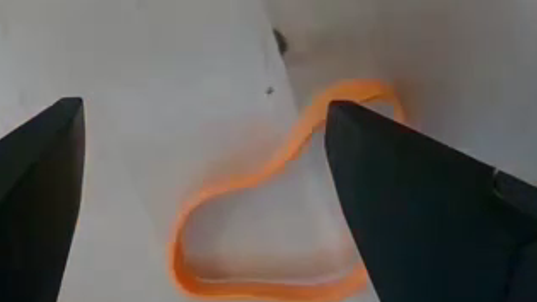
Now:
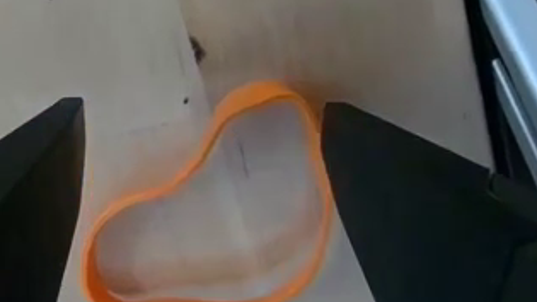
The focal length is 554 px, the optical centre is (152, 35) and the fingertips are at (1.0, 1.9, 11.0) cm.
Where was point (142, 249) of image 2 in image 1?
[228, 235]
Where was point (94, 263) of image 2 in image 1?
[181, 247]
